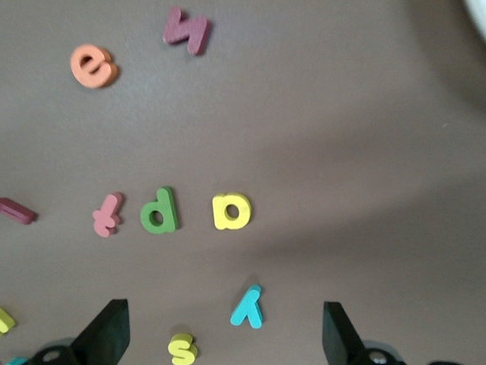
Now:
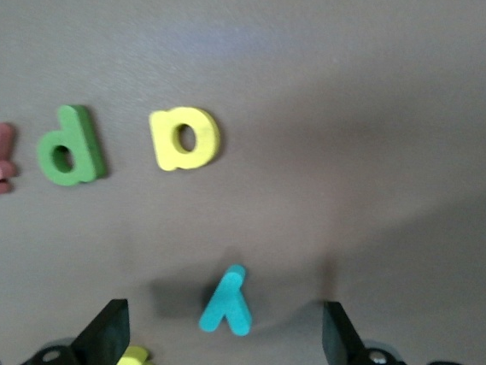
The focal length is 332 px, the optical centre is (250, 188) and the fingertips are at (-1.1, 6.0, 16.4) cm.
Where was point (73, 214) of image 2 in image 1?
[155, 249]
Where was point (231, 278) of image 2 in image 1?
[252, 293]
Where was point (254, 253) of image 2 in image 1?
[267, 278]
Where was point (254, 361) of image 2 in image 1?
[263, 344]
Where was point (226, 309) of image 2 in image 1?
[247, 312]
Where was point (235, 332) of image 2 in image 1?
[252, 326]
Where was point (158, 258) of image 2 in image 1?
[206, 279]
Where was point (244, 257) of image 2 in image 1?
[261, 280]
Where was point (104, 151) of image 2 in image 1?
[181, 214]
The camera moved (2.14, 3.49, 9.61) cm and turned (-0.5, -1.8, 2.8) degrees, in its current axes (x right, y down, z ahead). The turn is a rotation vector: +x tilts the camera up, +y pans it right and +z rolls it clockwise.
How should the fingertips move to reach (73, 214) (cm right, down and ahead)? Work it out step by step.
Match in image 1: (155, 249)
Lens distortion: small
Without the rotation = (155, 249) rotated by (0.5, 1.8, -2.8) degrees = (169, 250)
Shift in x = 169 - 73 = 96 px
Pixels from centre = 169 - 250 = -81 px
Depth = (focal length * move right - pixels from centre * move ahead) / shift = (332 * 2.14 - (-81) * 9.61) / 96 = (710.48 - (-778.41)) / 96 = 1488.89 / 96 = 15.5 cm
Right of the camera = (x - centre x) * depth / focal length = (73 - 250) * 15.5 / 332 = -8.3 cm
Down from the camera = (y - centre y) * depth / focal length = (214 - 188) * 15.5 / 332 = 1.2 cm
From the fingertips = (right, down, depth) - fingertips = (-8.3, 1.2, 15.5) - (-1.1, 6.0, 16.4) = (-7.2, -4.8, -0.9) cm
Between the fingers? no
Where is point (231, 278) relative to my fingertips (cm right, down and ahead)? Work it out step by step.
Match in image 1: (252, 293)
Lens distortion: small
Without the rotation = (252, 293) rotated by (0.5, 1.8, -2.8) degrees = (267, 289)
Shift in x = 267 - 231 = 36 px
Pixels from centre = 267 - 250 = 17 px
Depth = (focal length * move right - pixels from centre * move ahead) / shift = (332 * 2.14 - 17 * 9.61) / 36 = (710.48 - 163.37) / 36 = 547.11 / 36 = 15.2 cm
Right of the camera = (x - centre x) * depth / focal length = (231 - 250) * 15.2 / 332 = -0.9 cm
Down from the camera = (y - centre y) * depth / focal length = (278 - 188) * 15.2 / 332 = 4.1 cm
From the fingertips = (right, down, depth) - fingertips = (-0.9, 4.1, 15.2) - (-1.1, 6.0, 16.4) = (0.2, -1.9, -1.2) cm
Between the fingers? no
